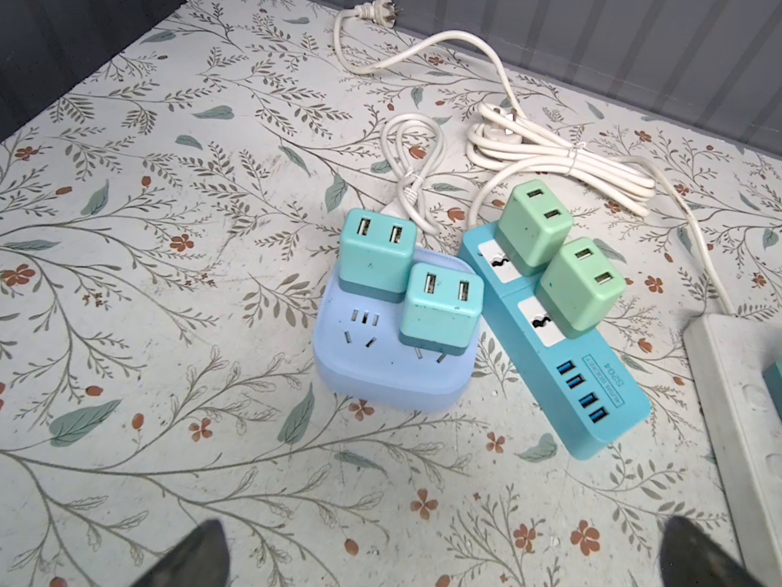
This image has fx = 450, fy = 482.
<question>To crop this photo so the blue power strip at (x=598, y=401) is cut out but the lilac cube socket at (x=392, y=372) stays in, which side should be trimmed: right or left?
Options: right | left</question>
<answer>right</answer>
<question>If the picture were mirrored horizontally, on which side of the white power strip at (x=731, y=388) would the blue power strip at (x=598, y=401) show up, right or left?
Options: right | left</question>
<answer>right</answer>
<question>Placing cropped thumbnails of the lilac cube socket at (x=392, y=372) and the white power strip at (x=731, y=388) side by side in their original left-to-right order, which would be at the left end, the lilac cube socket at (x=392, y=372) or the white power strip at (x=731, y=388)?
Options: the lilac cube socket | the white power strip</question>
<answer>the lilac cube socket</answer>
